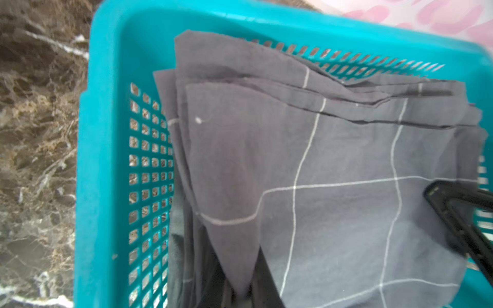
Operator: In the gripper's frame of reference, is the teal plastic lattice-sided basket at x=125, y=149 up or down from the jaws' axis, and how much?
Robot: Up: 0.047 metres.
Operator: how far left or right do the fingers have to go to be in line with the teal plastic lattice-sided basket at x=125, y=149
Robot: Left: 0.064 metres.
Operator: Given the gripper's current pointing direction, how far ahead of the fingertips is the teal plastic lattice-sided basket at x=125, y=149?
Robot: 0.023 metres.
